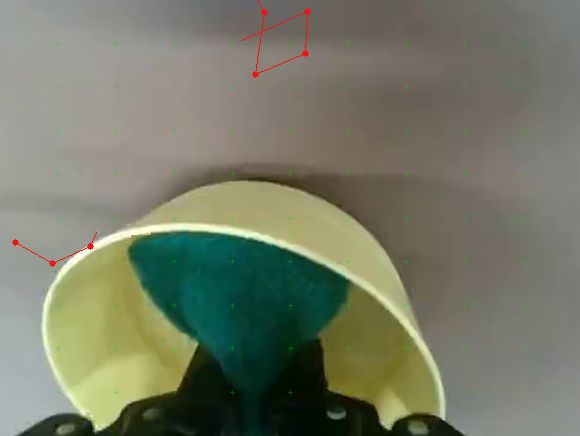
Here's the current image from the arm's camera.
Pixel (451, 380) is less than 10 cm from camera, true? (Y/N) N
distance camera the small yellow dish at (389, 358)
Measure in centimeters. about 16 cm
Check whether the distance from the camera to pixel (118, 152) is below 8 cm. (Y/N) N
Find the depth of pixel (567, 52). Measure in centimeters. about 11 cm
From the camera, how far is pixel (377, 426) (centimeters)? about 11 cm
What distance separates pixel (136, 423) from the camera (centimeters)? about 10 cm
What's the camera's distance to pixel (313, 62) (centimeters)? about 13 cm
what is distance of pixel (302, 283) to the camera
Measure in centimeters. about 13 cm
